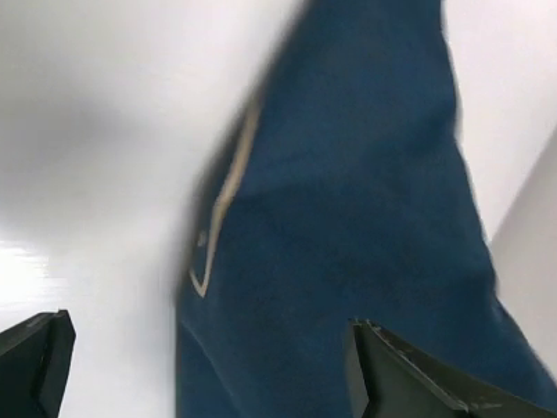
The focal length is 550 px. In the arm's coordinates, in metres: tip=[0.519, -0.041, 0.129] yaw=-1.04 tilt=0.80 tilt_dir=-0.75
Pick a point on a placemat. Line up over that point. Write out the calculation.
Placemat: at (337, 208)
Where the gripper would land: (16, 187)
Error right in the image ≈ 0.146 m
Error up in the image ≈ -0.050 m
Image right, in the arm's axes = (cos(yaw), sin(yaw)) = (cos(-1.04), sin(-1.04)) = (0.506, -0.862)
Image up, in the arm's axes = (-sin(yaw), cos(yaw)) = (0.862, 0.506)
Move = error right × image right + error up × image up = 0.146 × (0.506, -0.862) + (-0.050) × (0.862, 0.506) = (0.031, -0.151) m
Target = tip + move = (0.519, -0.041) + (0.031, -0.151) = (0.550, -0.192) m
Length of the move = √(0.031² + (-0.151)²) = 0.154 m
Lined up before moving (within 0.02 m)? 0.154 ≥ 0.02, so no
